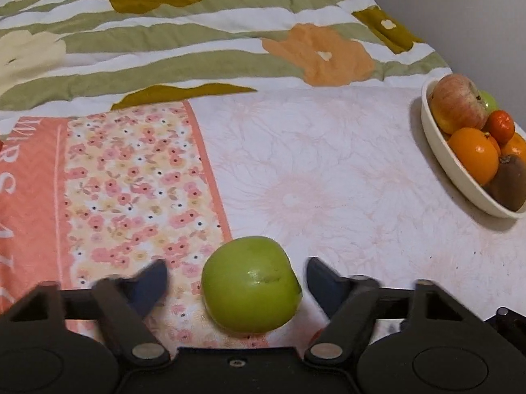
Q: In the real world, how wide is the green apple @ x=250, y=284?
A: Around 1.8 inches
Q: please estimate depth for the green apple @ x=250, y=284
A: Around 5.4 inches
